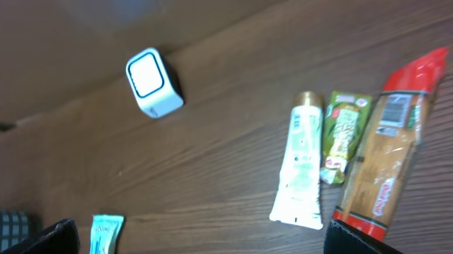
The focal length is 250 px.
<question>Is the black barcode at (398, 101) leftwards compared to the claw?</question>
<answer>Nope.</answer>
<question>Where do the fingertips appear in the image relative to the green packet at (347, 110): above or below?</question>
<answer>Below.</answer>
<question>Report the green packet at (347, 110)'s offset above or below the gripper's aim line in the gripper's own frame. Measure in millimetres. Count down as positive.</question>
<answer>43</answer>
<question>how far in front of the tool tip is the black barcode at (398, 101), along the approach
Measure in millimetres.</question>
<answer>261</answer>
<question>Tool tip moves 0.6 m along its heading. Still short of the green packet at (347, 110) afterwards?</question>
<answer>Nope.</answer>
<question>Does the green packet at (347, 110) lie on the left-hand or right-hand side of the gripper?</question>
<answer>right</answer>
